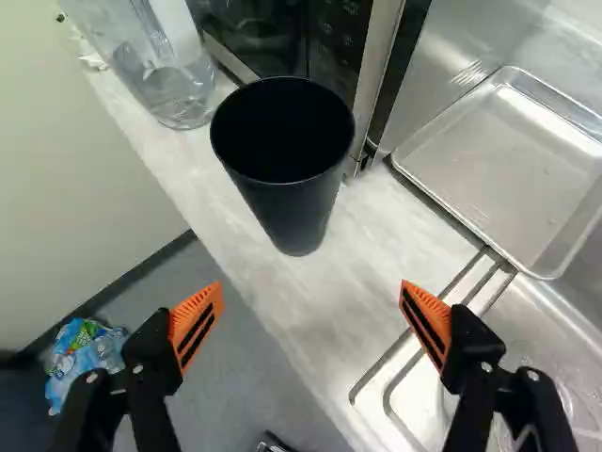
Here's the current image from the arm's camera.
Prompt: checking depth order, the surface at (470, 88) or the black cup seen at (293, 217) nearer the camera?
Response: That would be the black cup seen at (293, 217).

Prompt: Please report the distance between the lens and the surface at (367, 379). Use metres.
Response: Roughly 0.23 m.

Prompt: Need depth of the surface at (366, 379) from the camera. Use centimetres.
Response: It's 23 cm away.

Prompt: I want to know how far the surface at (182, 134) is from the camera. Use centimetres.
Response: Roughly 36 cm.

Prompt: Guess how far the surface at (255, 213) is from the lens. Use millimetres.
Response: 177 mm from the camera.

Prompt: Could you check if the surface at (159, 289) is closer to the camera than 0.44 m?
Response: no

